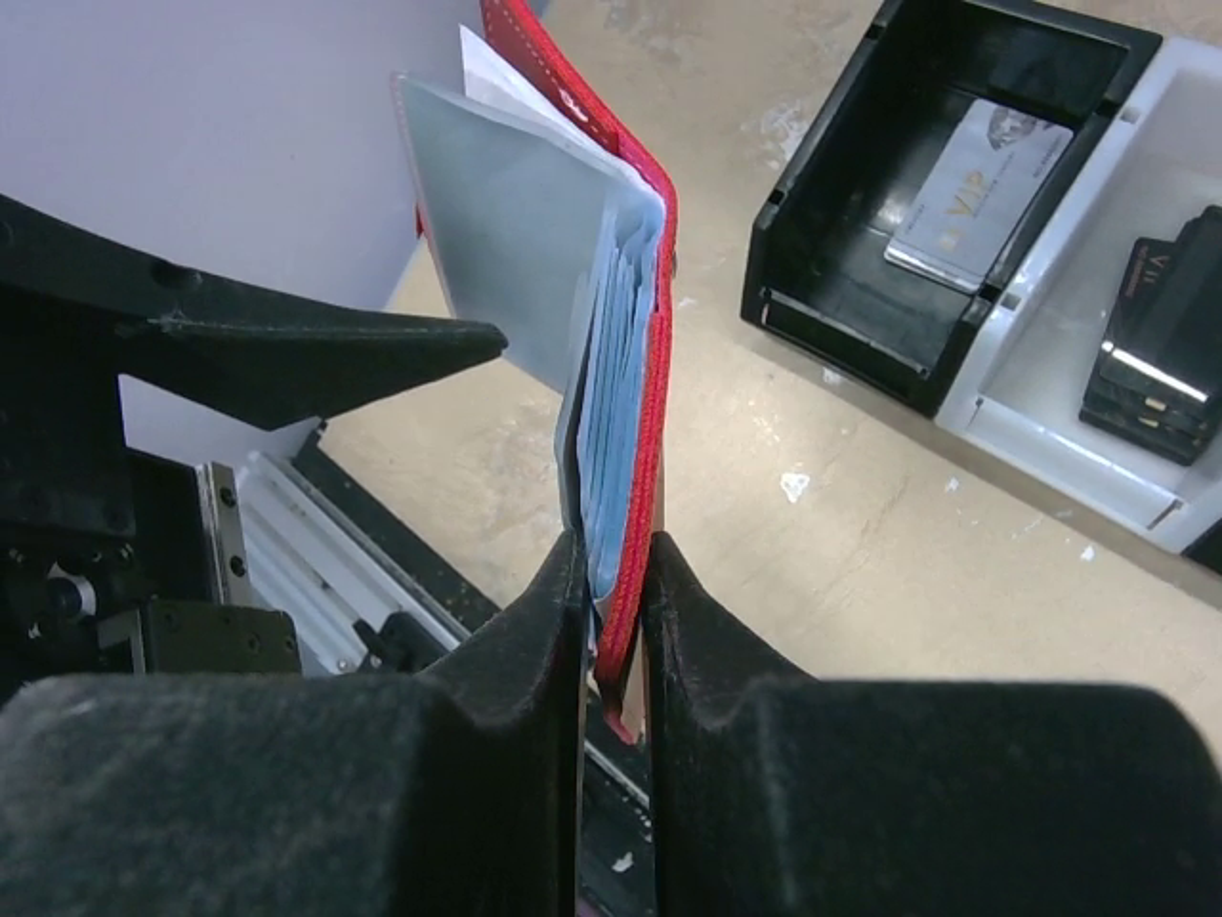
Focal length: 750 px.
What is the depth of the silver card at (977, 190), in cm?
38.1
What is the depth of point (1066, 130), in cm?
38.3
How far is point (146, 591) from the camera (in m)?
0.168
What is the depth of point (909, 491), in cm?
41.0
